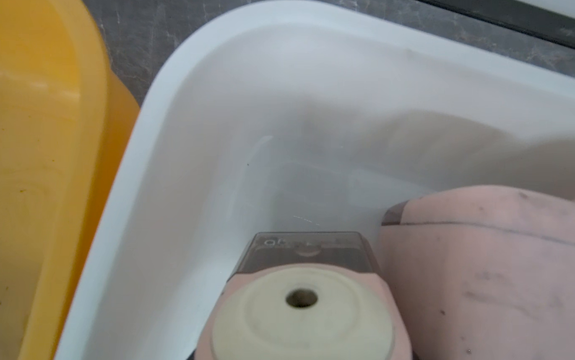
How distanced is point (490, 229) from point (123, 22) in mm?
205

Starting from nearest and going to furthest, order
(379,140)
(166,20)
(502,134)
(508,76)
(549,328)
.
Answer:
(549,328), (508,76), (502,134), (379,140), (166,20)

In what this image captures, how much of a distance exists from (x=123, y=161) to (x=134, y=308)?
4.6 centimetres

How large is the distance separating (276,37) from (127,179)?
0.213 feet

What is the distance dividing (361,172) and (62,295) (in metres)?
0.135

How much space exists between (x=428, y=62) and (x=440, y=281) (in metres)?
0.071

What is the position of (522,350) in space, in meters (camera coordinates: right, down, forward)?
(0.068, 0.046, 0.075)

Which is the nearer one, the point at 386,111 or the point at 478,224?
the point at 478,224

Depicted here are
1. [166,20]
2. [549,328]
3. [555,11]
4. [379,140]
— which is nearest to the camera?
[549,328]

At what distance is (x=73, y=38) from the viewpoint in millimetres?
92

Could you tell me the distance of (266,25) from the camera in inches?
3.83

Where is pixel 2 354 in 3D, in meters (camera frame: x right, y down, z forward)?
(-0.139, 0.080, 0.141)

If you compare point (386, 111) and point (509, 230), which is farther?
point (386, 111)

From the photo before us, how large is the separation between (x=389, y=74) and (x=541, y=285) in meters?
0.082

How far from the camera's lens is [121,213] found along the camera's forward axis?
0.281ft

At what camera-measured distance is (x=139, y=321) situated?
98mm

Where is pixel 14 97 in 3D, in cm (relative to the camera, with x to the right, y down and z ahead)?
(-14.2, -3.9, 15.7)

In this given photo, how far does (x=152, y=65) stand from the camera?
0.169 m

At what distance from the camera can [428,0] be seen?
205 millimetres

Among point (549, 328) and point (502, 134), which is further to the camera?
point (502, 134)

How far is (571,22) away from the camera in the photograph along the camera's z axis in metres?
0.206

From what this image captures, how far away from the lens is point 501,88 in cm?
10.1

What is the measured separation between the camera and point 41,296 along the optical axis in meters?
0.082
